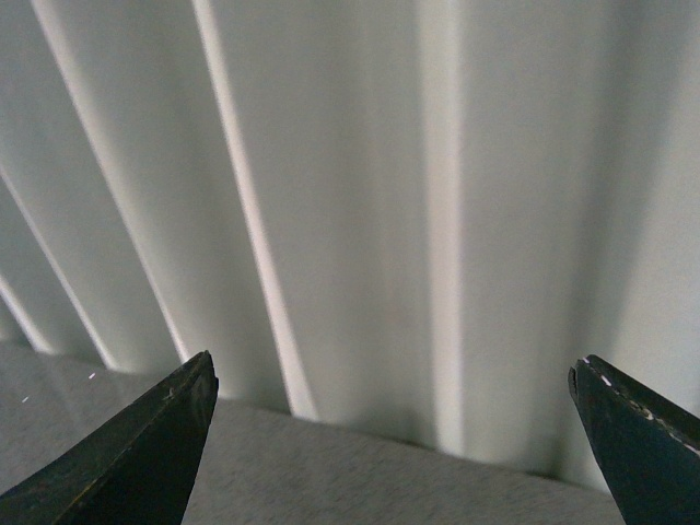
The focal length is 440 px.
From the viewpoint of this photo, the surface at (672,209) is 24.9 centimetres away.
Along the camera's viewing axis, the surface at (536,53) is 22.9 centimetres out.
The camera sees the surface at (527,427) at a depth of 37.3 centimetres.
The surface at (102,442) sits 7.0 centimetres from the camera.
